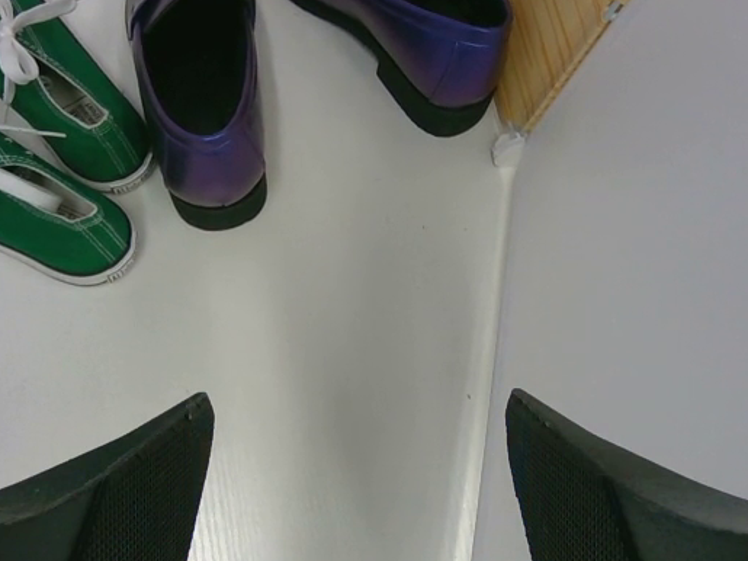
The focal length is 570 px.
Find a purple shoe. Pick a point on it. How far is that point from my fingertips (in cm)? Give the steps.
Where the fingertips would meet: pixel (354, 403), depth: about 14.9 cm
Purple shoe: pixel (189, 28), depth: about 38.7 cm
Forward = object depth - fingertip depth = 38.7 - 14.9 = 23.8 cm
Right of the fingertips: about -11.6 cm
Down from the fingertips: about -22.7 cm
Distance = sqrt(forward^2 + right^2 + down^2) = sqrt(23.8^2 + (-11.6)^2 + (-22.7)^2) = 34.9 cm
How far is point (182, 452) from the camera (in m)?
0.12
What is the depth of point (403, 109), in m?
0.47
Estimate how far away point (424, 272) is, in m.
0.45
